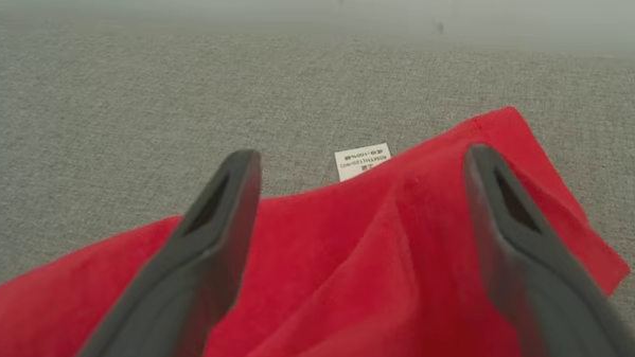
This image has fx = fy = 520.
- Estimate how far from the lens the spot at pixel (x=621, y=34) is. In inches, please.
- About 14.1 inches.
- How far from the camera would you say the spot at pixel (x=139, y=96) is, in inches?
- About 10.6 inches.
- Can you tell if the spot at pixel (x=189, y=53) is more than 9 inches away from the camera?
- Yes.
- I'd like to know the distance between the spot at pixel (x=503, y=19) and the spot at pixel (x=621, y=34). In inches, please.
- About 3.5 inches.
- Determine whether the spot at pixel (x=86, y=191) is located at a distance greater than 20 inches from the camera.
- No.
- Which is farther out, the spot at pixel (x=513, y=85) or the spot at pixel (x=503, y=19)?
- The spot at pixel (x=503, y=19).
